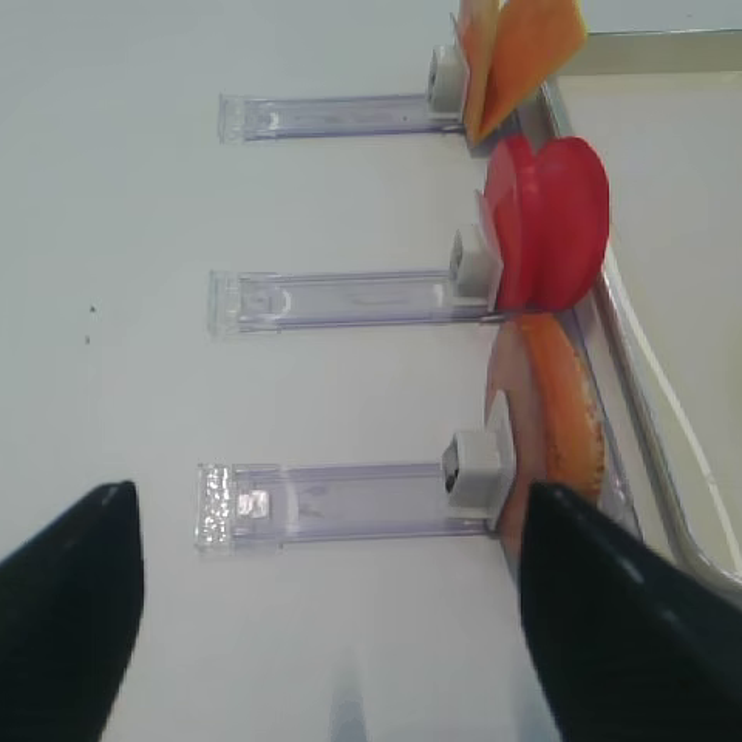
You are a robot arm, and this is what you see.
What translation, sideways and vertical only, points the jaws at the tomato slice at 574,184, in inches?
Answer:
4.3 inches right, then 0.4 inches up
Looking down the gripper's axis, how far ahead of the tips is the tomato slice at 574,184, in inches?
Answer:
~9.1 inches
Determine if the end effector, advanced 36 inches along its pointing direction, would still be short of the tray at 701,119. (Y/N)
Answer:
N
For the tray at 701,119, what's the left/right correction for the gripper, in inches?
Answer:
9.2 inches right
